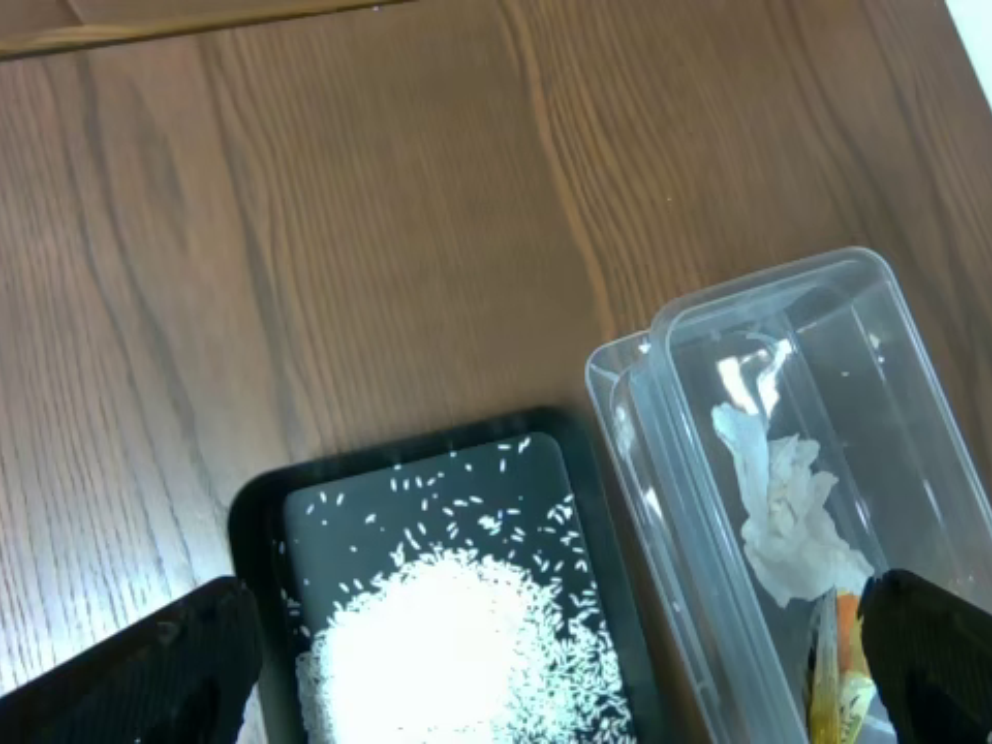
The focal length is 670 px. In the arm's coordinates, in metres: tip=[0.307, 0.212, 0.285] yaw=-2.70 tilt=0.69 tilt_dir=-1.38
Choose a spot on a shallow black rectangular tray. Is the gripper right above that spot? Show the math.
Shallow black rectangular tray: at (265, 546)
Where the gripper would land: (446, 537)
Gap right in the picture: about -0.096 m
Gap up in the picture: about -0.006 m
Picture right, in the arm's axes = (cos(yaw), sin(yaw)) = (cos(-2.70), sin(-2.70)) = (-0.904, -0.427)
Picture up, in the arm's axes = (-sin(yaw), cos(yaw)) = (0.427, -0.904)
Move = gap right * picture right + gap up * picture up = -0.096 * (-0.904, -0.427) + (-0.006) * (0.427, -0.904) = (0.084, 0.046) m
New position = tip + move = (0.307, 0.212) + (0.084, 0.046) = (0.391, 0.258) m
Distance to move = sqrt(0.084^2 + 0.046^2) = 0.096 m
Lined up (within 0.02 m)? 0.096 >= 0.02, so no
